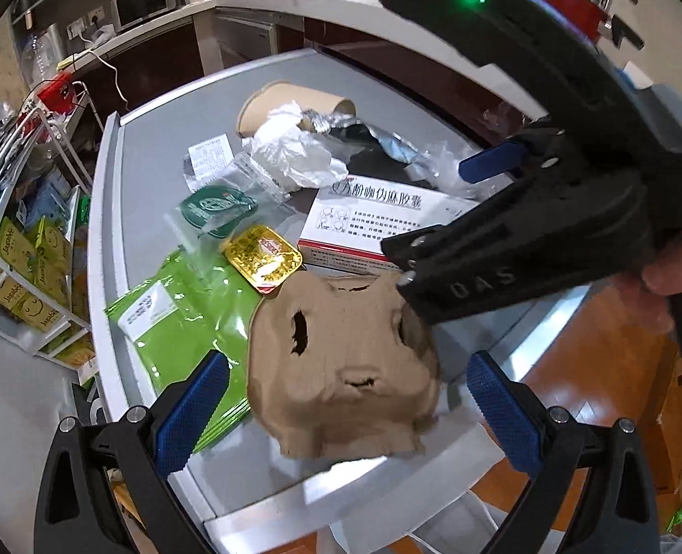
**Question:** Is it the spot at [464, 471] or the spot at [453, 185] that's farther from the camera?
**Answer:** the spot at [453, 185]

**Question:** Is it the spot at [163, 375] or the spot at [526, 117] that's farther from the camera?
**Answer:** the spot at [526, 117]

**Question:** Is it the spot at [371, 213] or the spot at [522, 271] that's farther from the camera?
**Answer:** the spot at [371, 213]

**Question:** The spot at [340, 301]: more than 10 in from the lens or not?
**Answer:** no

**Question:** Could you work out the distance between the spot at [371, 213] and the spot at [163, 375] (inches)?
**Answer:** ~6.4 in

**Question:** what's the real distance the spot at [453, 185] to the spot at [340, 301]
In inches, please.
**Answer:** ~5.5 in

